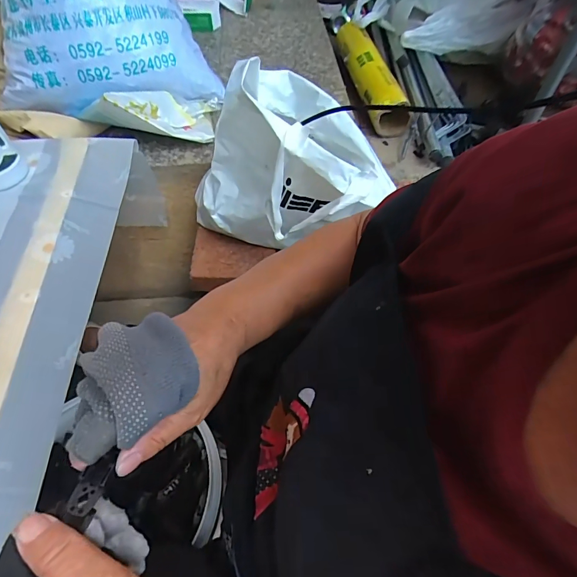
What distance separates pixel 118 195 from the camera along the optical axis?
0.55 m

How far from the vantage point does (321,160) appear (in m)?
0.46

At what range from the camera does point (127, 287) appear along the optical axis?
99.0 cm

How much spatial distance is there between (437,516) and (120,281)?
0.95m

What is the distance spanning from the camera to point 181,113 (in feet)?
2.46

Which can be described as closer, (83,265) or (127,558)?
(127,558)

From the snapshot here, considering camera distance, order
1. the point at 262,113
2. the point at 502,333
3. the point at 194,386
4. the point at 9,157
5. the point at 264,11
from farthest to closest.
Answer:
the point at 264,11
the point at 9,157
the point at 262,113
the point at 194,386
the point at 502,333

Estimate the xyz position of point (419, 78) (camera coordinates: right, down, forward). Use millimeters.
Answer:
(328, -525, 952)

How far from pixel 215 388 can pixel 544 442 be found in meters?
0.19

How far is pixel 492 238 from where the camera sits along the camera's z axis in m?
0.21

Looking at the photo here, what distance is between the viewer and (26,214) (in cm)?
49.9

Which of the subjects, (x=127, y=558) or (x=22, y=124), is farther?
(x=22, y=124)

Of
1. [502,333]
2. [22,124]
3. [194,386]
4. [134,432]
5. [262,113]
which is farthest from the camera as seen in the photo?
[22,124]

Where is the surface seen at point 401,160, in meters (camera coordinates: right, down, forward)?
(0.237, -0.268, 0.797)

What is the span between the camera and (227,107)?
50.6cm

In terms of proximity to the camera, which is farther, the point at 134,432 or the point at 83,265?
the point at 83,265

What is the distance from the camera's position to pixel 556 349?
0.561 feet

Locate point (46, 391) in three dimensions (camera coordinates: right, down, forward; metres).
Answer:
(-0.253, 0.107, 0.397)

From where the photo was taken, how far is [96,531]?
217 mm

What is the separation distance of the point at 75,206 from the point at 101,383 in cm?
38.8

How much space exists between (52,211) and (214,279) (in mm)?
249

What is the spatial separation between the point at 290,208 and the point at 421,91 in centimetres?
65.1

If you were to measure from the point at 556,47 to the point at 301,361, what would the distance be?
978 millimetres
